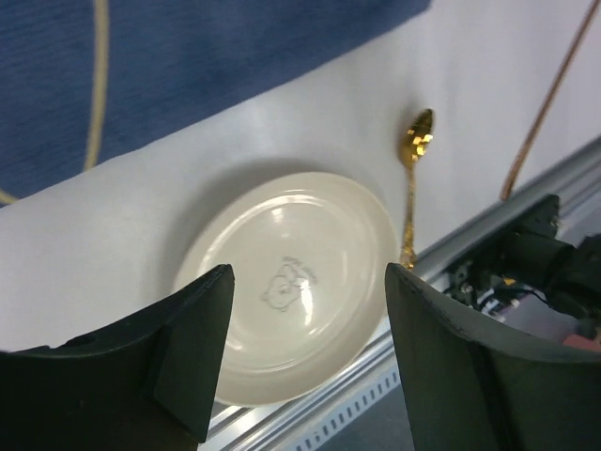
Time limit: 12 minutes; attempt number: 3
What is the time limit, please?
The time limit is 12 minutes.
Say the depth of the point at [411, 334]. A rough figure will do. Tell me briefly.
11 cm.
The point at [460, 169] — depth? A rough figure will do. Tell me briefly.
It's roughly 37 cm from the lens.
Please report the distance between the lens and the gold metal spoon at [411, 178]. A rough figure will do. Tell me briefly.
34 cm.
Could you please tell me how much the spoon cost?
The photo can't show its price.
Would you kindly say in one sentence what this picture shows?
It shows a gripper's two black fingers over a cream plate on a white table, with a gold spoon and a blue cloth nearby.
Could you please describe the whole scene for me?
A cream plate with a small design in its centre rests on a white surface, with a gold spoon beside it and a dark blue cloth at the upper left. Two black gripper fingers reach in from the bottom of the view. A metal rail runs along the edge of the surface, with dark equipment and wires beyond it at the right.
